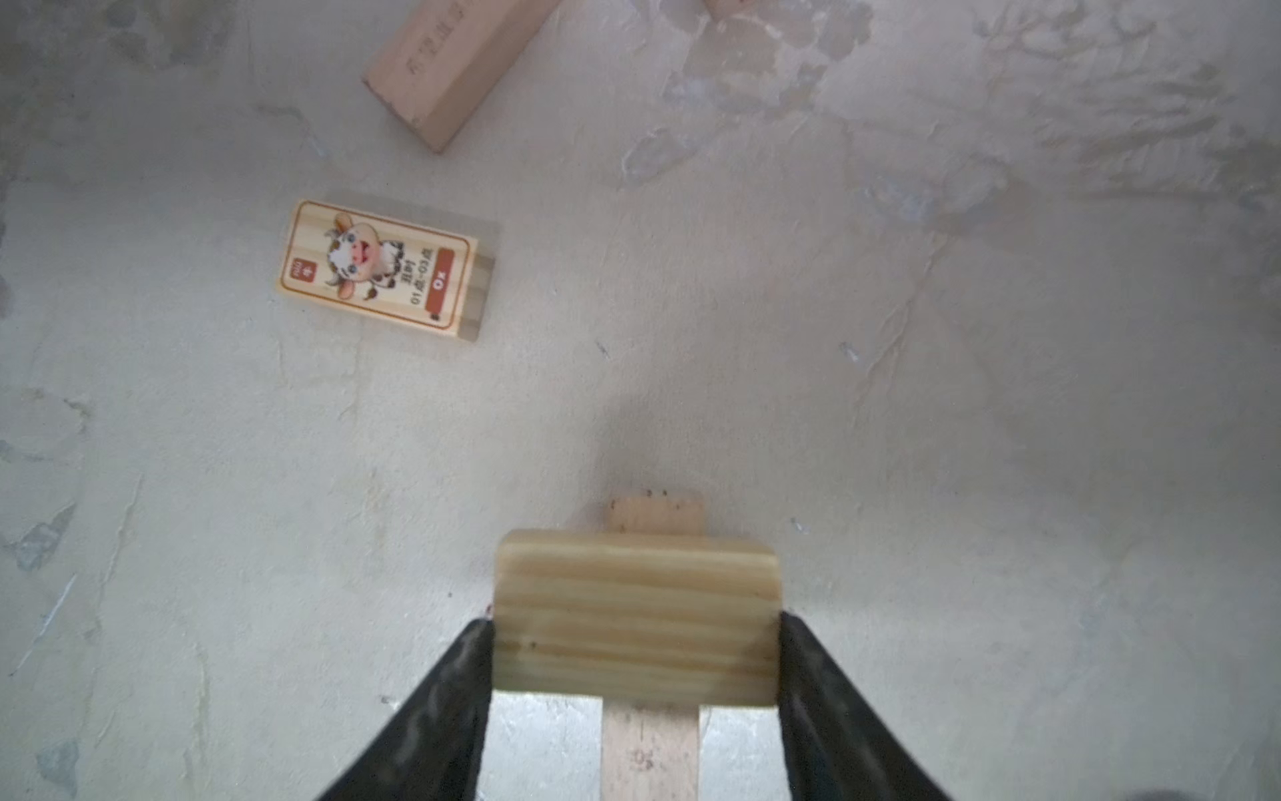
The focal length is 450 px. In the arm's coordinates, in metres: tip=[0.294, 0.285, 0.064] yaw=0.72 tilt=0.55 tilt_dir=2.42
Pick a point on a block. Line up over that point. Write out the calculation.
Block: at (634, 589)
Where the gripper would land: (628, 652)
Error right in the picture ≈ 0.001 m
Error up in the picture ≈ 0.012 m
Picture right, in the arm's axes = (cos(yaw), sin(yaw)) = (cos(0.72), sin(0.72)) = (0.752, 0.659)
Picture up, in the arm's axes = (-sin(yaw), cos(yaw)) = (-0.659, 0.752)
Move = error right × picture right + error up × picture up = 0.001 × (0.752, 0.659) + 0.012 × (-0.659, 0.752) = (-0.007, 0.010) m
Target = tip + move = (0.294, 0.285) + (-0.007, 0.010) = (0.287, 0.295) m
Length of the move = √((-0.007)² + 0.010²) = 0.012 m
Already lined up (within 0.02 m)? 0.012 < 0.02, so yes
